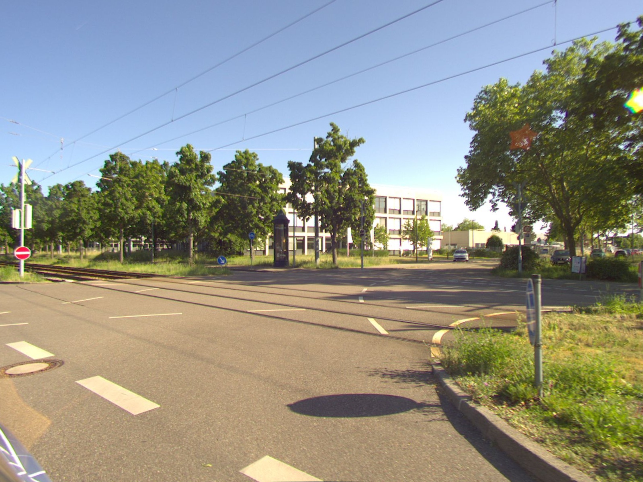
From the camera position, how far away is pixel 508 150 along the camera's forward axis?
2213 cm

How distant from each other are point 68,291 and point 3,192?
6513 centimetres

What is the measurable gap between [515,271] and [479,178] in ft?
24.0

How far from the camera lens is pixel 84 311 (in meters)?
9.98

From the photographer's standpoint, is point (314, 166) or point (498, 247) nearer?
point (314, 166)

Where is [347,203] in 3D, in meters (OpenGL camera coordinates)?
(2.17, 3.03, -33.72)

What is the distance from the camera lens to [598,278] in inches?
845

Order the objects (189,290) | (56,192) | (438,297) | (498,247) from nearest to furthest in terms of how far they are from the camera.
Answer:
(438,297), (189,290), (56,192), (498,247)

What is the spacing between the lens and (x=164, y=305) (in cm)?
1079

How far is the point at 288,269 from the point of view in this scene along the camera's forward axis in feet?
122

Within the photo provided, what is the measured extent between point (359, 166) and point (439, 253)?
4869 centimetres

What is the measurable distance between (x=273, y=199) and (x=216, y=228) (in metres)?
11.8

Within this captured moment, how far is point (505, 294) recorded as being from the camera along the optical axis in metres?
14.3

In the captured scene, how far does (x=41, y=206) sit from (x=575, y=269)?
55139mm

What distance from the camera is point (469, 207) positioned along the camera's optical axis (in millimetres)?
31785

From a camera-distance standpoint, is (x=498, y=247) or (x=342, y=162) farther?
(x=498, y=247)

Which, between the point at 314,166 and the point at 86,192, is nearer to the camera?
the point at 314,166

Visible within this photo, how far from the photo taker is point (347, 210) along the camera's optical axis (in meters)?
34.2

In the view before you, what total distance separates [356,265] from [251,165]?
49.6ft

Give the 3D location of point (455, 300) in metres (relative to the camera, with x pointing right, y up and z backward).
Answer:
(4.05, -1.74, -12.06)

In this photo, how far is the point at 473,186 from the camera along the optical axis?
97.4ft

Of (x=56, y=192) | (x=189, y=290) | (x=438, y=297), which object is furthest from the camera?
(x=56, y=192)

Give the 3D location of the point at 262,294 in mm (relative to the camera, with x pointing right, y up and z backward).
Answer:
(-2040, -1801, -13873)
